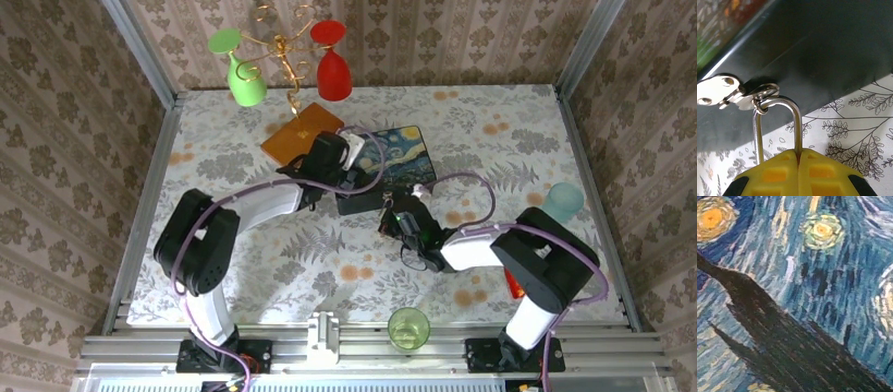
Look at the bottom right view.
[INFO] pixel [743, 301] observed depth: 12.3 cm
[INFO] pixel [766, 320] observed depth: 11.8 cm
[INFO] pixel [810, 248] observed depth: 12.7 cm
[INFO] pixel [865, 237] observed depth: 12.4 cm
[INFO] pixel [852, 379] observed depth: 10.3 cm
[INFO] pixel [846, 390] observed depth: 10.2 cm
